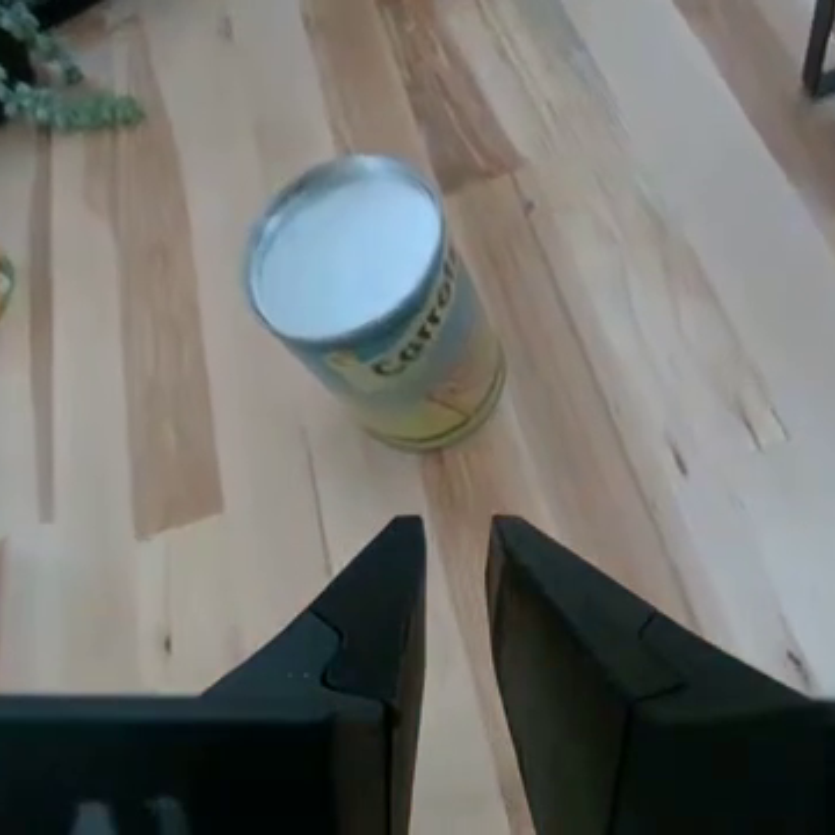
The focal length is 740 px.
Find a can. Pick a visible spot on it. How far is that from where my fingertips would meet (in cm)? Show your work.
Where the fingertips would meet: at (463, 546), depth: about 10.9 cm
Can: at (367, 305), depth: about 22.1 cm
Ahead = object depth - fingertip depth = 22.1 - 10.9 = 11.2 cm
Right of the fingertips: about -1.8 cm
Down from the fingertips: about -5.3 cm
Straight-line distance = sqrt(ahead^2 + right^2 + down^2) = sqrt(11.2^2 + (-1.8)^2 + (-5.3)^2) = 12.5 cm
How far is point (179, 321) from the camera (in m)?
0.378
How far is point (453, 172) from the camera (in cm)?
35.6
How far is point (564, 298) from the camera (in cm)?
31.0
